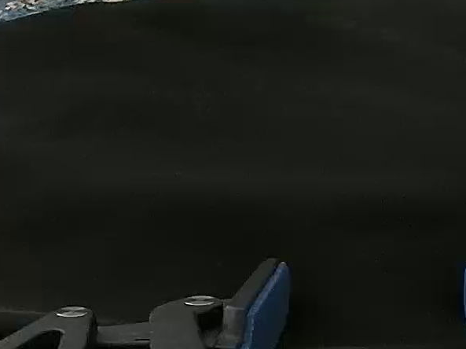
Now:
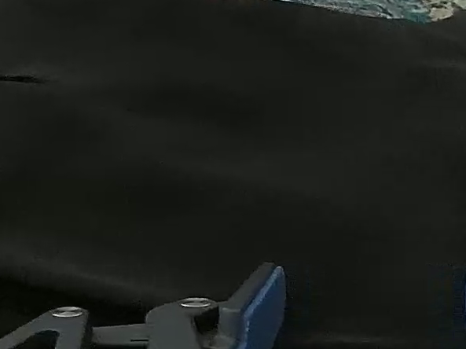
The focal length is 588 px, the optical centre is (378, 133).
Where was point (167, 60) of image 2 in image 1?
[80, 77]
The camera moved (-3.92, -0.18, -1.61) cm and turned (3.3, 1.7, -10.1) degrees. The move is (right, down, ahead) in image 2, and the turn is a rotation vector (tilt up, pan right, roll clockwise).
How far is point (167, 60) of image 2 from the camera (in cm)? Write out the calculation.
Match in image 1: (80, 77)
Lens distortion: too large to triangulate
Depth ≈ 24.7 cm
